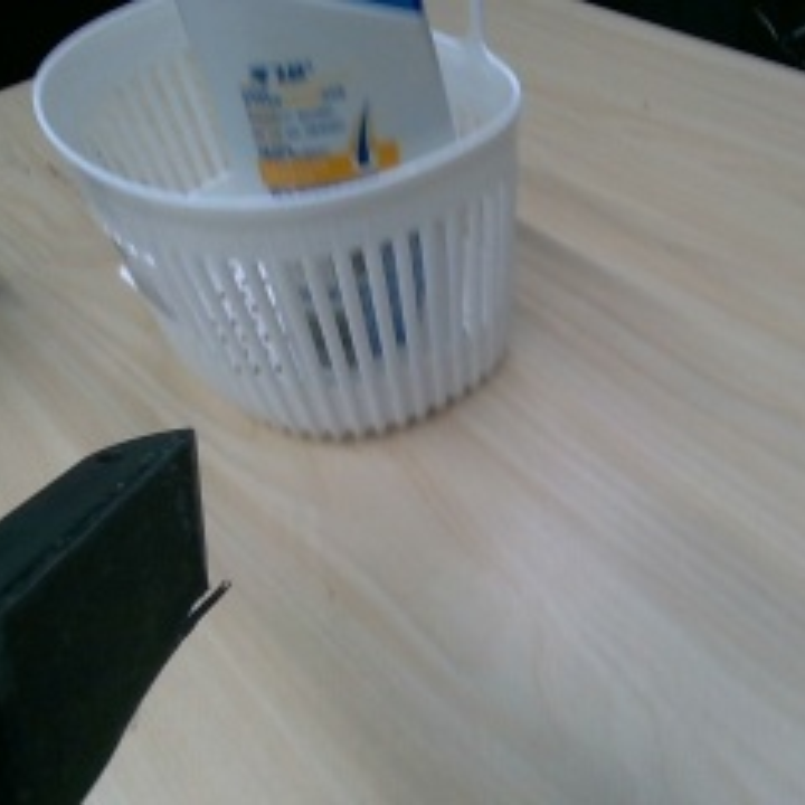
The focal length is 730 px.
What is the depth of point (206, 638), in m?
0.212
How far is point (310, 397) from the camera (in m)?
0.237
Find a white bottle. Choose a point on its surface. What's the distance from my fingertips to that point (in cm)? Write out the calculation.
Where the fingertips would meet: at (526, 444), depth ≈ 11.2 cm
White bottle: at (320, 68), depth ≈ 16.6 cm
Ahead = object depth - fingertip depth = 16.6 - 11.2 = 5.4 cm
Right of the fingertips ≈ -4.3 cm
Down from the fingertips ≈ -8.3 cm
Distance = sqrt(ahead^2 + right^2 + down^2) = sqrt(5.4^2 + (-4.3)^2 + (-8.3)^2) = 10.8 cm
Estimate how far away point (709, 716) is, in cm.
19.1
